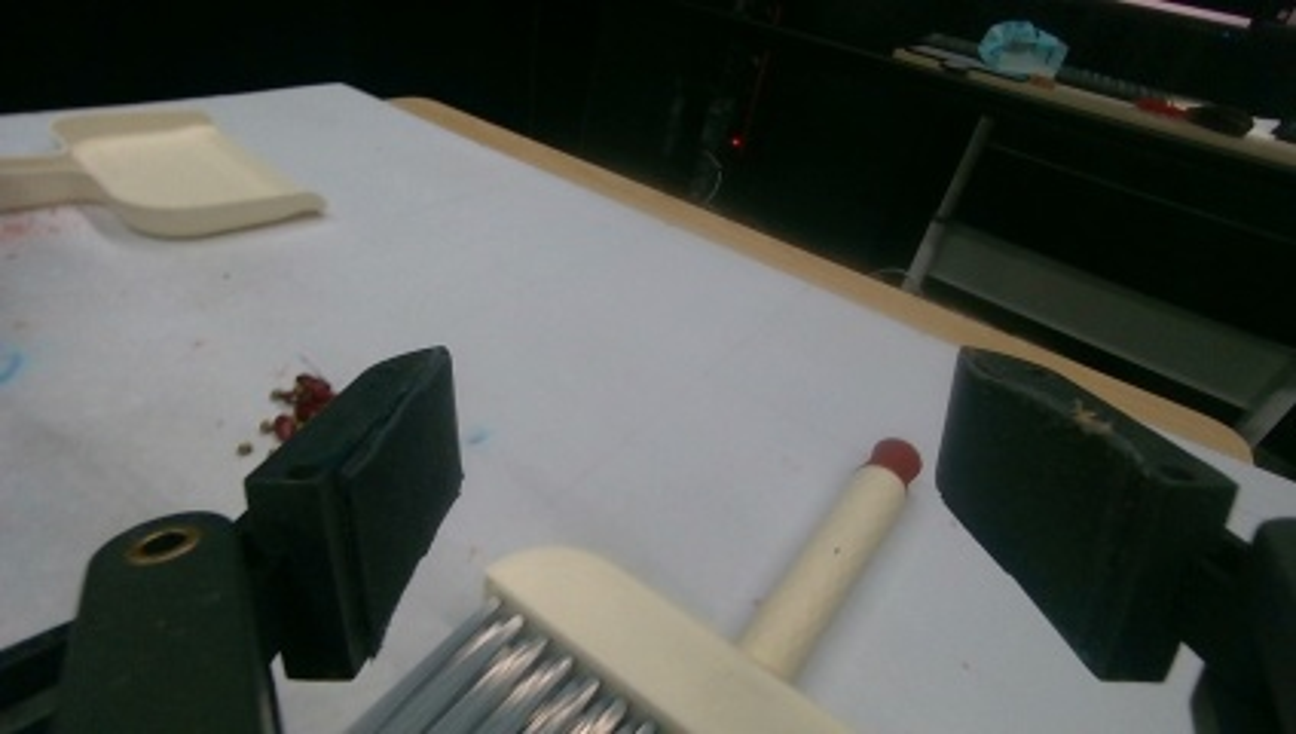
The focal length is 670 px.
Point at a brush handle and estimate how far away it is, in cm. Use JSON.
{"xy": [793, 616], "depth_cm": 22.6}
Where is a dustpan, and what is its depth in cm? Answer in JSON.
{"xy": [151, 163], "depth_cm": 42.9}
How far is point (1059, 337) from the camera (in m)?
1.507
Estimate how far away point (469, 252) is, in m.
0.411
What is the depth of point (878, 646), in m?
0.228
